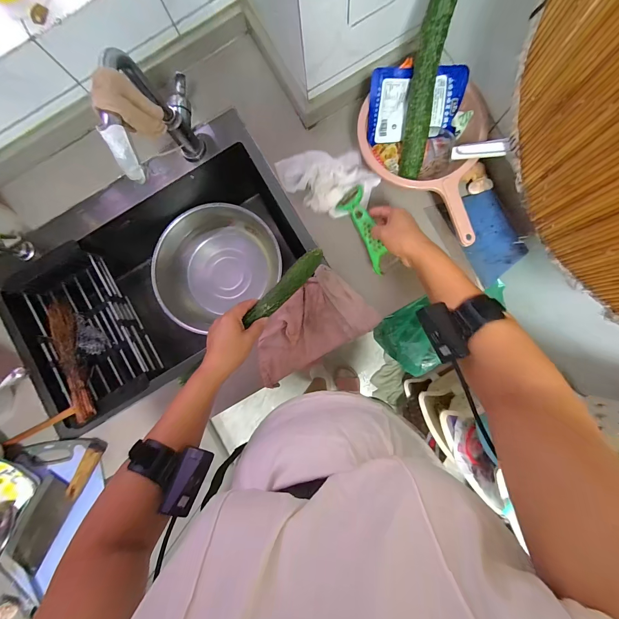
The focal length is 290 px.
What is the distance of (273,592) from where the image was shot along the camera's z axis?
18.8 cm

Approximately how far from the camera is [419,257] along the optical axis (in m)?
0.401

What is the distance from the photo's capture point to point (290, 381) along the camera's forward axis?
1.313 meters

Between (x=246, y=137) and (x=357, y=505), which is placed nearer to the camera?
(x=357, y=505)

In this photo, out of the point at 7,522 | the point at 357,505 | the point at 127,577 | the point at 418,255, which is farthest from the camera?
the point at 7,522

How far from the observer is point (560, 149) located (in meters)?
0.357

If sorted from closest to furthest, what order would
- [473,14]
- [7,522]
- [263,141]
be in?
[473,14], [7,522], [263,141]

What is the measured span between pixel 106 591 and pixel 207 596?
0.127 meters

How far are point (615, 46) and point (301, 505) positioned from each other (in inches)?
20.12

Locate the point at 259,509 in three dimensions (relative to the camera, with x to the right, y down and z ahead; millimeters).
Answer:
(-43, 172, 246)

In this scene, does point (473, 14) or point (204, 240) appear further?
point (204, 240)

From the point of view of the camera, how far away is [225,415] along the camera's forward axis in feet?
4.508

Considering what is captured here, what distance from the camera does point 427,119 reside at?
0.484m

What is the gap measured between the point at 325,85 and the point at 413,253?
0.379 m

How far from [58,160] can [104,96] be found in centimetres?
43.5

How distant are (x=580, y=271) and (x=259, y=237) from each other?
645 mm

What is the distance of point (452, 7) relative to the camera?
408 mm

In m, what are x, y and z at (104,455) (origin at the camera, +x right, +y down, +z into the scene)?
(-0.419, 0.297, 0.585)

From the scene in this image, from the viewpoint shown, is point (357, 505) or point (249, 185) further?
point (249, 185)

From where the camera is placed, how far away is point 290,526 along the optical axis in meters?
0.229

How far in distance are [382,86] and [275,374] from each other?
551 millimetres

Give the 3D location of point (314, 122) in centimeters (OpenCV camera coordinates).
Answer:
(1.0, -38.6, 59.3)

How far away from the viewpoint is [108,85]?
0.359 metres
